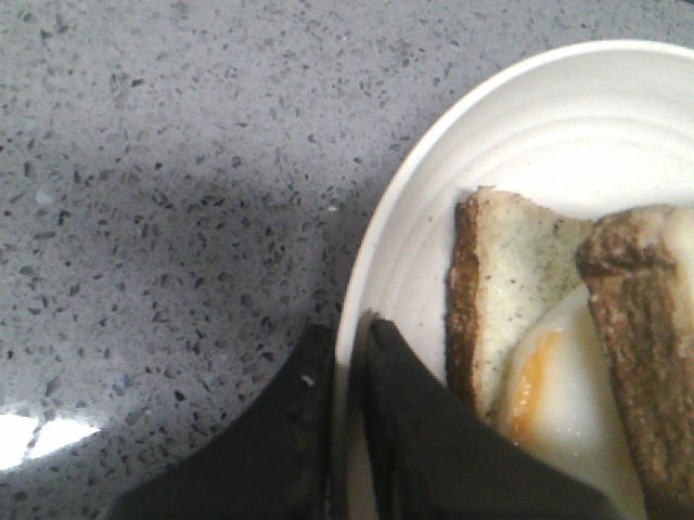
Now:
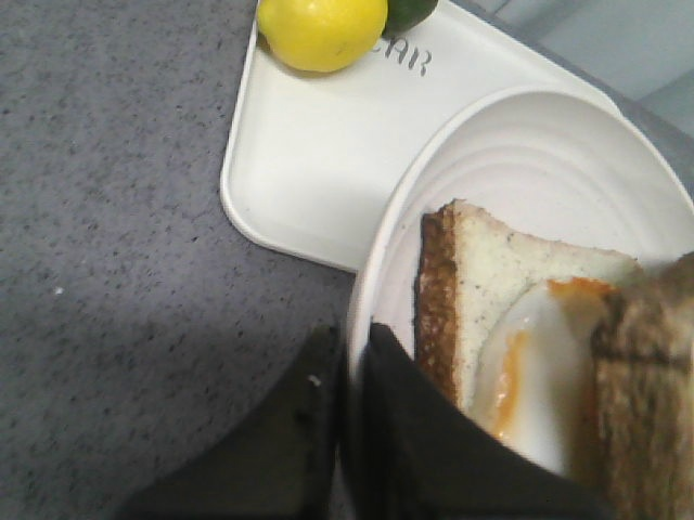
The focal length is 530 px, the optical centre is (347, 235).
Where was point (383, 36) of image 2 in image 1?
out of view
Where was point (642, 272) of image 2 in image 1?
out of view
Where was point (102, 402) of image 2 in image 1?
[349, 149]
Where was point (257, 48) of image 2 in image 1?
out of view
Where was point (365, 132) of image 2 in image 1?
out of view
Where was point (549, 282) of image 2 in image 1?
out of view
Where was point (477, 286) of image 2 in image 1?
moved
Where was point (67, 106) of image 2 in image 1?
out of view
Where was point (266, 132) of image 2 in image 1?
out of view
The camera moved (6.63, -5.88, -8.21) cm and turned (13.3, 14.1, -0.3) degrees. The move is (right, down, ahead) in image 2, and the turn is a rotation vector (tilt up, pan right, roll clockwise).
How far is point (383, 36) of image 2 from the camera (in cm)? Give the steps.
Match in image 1: out of view, so can't triangulate
Estimated depth ~ 40.8 cm
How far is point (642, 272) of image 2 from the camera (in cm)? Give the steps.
Match in image 1: out of view, so can't triangulate
Estimated depth ~ 21.0 cm
